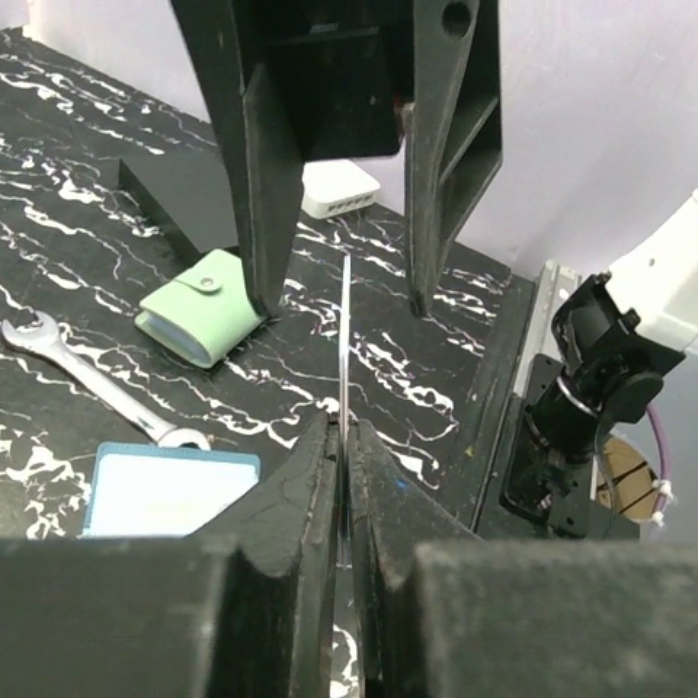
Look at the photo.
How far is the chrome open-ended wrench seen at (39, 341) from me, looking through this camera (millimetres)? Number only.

451

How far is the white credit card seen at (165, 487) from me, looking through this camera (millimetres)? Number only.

382

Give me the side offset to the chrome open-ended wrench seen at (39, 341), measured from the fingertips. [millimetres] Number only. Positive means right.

-223

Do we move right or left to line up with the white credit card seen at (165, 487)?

left

